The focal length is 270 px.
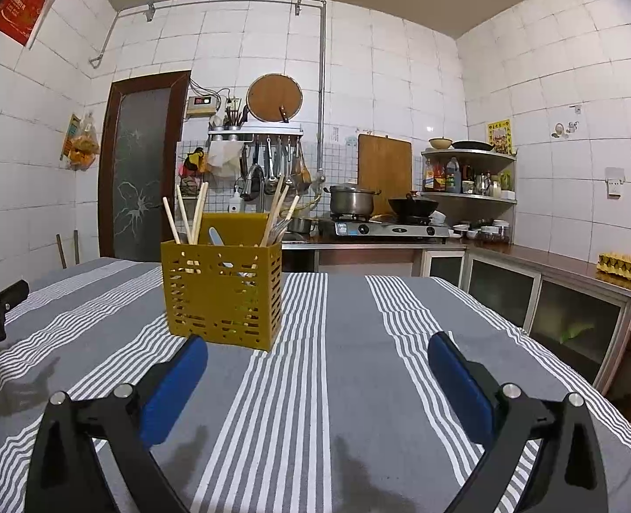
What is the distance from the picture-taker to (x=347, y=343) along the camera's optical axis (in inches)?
13.31

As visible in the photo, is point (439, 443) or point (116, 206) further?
point (116, 206)

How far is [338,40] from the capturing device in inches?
61.48

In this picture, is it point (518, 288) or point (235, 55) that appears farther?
point (235, 55)

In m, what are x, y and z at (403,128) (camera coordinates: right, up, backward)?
(0.661, 0.964, -1.803)

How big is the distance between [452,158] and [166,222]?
6.797 ft

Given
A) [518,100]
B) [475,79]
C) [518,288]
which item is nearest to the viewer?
[518,288]

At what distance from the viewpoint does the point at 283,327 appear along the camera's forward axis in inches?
14.91

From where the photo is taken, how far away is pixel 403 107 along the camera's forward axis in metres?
1.77

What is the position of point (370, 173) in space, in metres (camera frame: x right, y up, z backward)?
(0.377, 0.569, -1.780)

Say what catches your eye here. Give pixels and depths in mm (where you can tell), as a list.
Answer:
- tablecloth [350,362]: 292 mm
- egg tray [622,268]
- holder [223,294]: 313 mm
- pot [353,200]: 1409 mm

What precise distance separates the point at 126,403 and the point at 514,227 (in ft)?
7.02

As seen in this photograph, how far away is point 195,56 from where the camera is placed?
137.0cm

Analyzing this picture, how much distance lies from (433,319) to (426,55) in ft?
7.93

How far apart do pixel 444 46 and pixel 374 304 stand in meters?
2.66

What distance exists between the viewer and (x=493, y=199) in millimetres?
1522

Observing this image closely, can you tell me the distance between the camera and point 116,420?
0.05 meters

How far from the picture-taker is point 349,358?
30.2 centimetres
